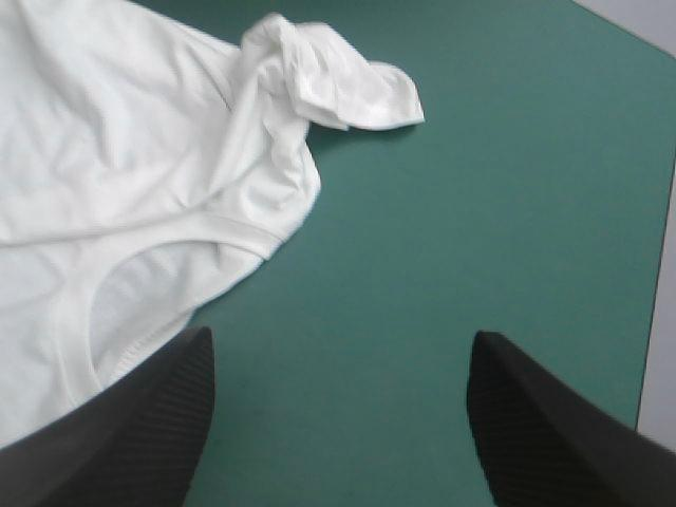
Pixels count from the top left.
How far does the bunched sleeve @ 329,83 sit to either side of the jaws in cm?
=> 0.8 left
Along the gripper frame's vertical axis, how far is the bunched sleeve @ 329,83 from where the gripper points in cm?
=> 3.5 up
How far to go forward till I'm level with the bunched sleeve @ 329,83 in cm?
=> 32.0
